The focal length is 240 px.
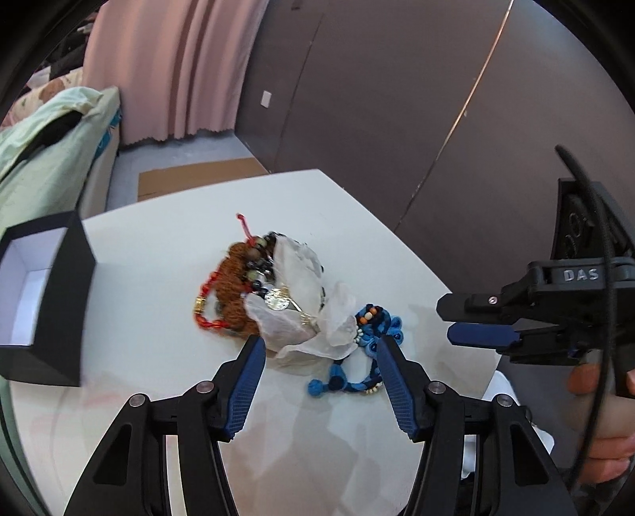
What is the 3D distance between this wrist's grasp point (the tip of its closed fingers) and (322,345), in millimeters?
7

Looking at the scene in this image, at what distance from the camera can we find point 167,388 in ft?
0.39

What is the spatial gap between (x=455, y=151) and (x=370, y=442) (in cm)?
60.1

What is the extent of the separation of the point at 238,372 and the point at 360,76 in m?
0.85

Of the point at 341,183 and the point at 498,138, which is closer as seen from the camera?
the point at 498,138

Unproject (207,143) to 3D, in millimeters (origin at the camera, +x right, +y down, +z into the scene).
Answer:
(-711, -838, 1263)

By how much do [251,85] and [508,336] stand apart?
5.351 feet

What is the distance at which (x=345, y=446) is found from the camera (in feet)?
0.42

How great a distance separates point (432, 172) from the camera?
53.5 cm

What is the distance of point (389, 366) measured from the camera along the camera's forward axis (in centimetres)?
9.3

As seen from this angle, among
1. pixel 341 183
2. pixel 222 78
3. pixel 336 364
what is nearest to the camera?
pixel 336 364

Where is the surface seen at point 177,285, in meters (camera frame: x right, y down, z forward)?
(-0.111, 0.008, 0.168)

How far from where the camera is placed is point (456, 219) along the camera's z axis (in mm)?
522

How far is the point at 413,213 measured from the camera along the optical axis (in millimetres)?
618

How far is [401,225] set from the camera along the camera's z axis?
2.165ft

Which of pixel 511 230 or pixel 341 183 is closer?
pixel 511 230

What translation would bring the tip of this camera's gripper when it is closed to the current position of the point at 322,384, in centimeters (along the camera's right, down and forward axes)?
(0.2, 3.5, 1.5)

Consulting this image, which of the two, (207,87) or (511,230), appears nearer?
(511,230)

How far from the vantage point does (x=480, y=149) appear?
0.41m

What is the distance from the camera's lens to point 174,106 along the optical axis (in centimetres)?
97.8

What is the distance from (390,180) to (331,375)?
24.71 inches

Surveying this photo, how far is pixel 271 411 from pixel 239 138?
1687 millimetres

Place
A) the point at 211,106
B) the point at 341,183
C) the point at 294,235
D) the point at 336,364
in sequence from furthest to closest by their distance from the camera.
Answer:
the point at 211,106 > the point at 341,183 > the point at 294,235 > the point at 336,364

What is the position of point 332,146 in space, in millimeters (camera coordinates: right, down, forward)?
(45, -460, 784)

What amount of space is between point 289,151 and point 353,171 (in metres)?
0.41

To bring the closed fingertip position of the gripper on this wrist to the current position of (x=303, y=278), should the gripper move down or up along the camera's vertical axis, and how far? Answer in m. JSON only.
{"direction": "up", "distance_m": 0.033}

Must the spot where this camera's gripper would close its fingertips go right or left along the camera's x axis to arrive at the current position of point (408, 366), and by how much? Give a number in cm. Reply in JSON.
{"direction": "right", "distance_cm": 3.5}
